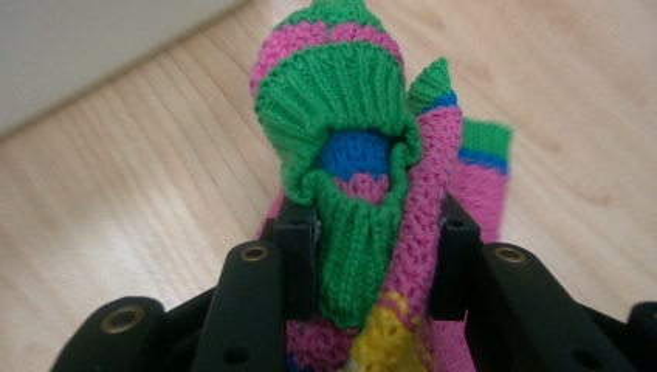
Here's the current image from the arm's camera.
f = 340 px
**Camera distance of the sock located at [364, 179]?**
It's 8.3 cm away.

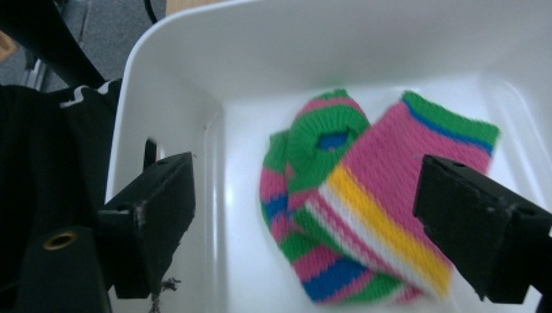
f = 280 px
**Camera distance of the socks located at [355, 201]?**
It's 15.5 cm away.

